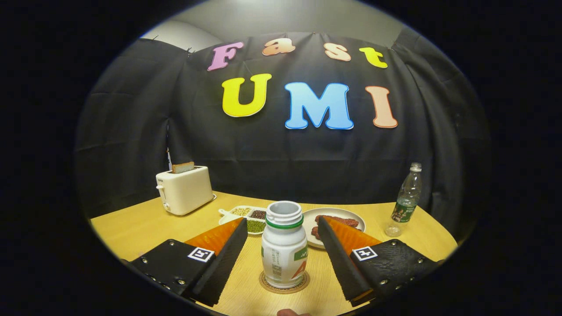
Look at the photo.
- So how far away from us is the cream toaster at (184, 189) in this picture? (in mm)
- About 394 millimetres.
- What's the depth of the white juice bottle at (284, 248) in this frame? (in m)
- Looks like 0.115 metres.
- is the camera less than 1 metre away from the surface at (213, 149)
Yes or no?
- yes
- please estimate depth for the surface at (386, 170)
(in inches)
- The depth is 22.6 inches.
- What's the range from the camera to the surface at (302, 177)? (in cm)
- That's 65.8 centimetres.
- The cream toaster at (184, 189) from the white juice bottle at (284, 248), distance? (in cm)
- It comes to 43.7 centimetres.
